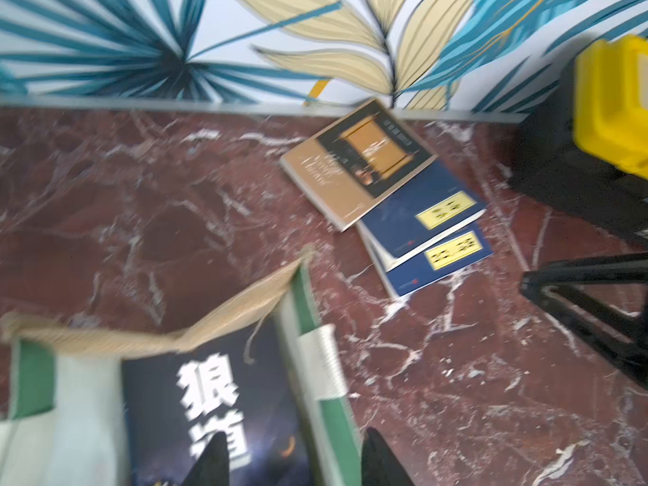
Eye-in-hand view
### Let me know the depth of the tan-brown book located at (357, 165).
about 48.9 centimetres

### Where does the tan-brown book located at (357, 165) sit laterally compared with the fingertips?
right 9.7 centimetres

